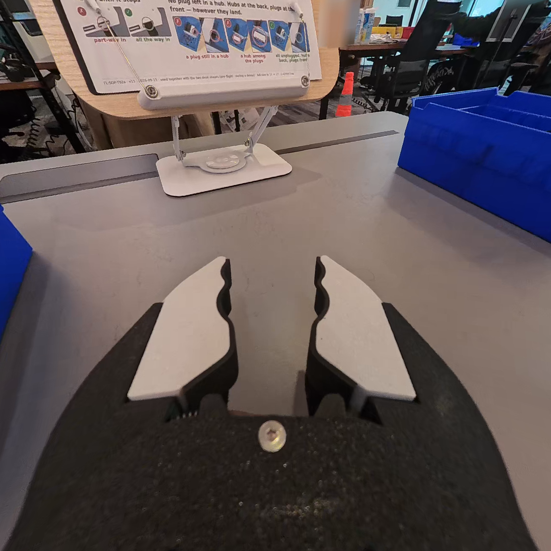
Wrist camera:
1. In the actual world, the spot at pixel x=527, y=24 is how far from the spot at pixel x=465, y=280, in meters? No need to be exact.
around 3.63 meters
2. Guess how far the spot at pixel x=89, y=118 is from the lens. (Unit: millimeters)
around 1187 millimeters
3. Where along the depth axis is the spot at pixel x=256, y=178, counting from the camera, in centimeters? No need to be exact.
around 40 centimeters
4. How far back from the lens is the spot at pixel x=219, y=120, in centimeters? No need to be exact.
around 223 centimeters
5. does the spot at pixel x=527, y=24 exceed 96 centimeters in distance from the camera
yes
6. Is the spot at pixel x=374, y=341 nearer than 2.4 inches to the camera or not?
no
